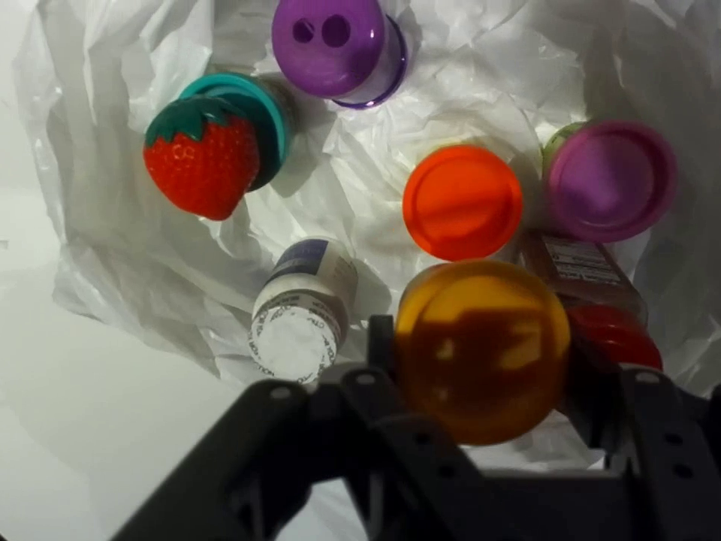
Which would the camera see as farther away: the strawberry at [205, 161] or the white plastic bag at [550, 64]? I'd go with the white plastic bag.
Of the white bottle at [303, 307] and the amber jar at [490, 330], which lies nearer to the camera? The amber jar.
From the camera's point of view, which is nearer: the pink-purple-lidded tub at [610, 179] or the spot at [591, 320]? It's the spot at [591, 320].
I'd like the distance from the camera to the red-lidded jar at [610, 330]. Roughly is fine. The red-lidded jar at [610, 330] sits about 0.19 m away.
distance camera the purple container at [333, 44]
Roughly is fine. Its depth is about 0.21 m.
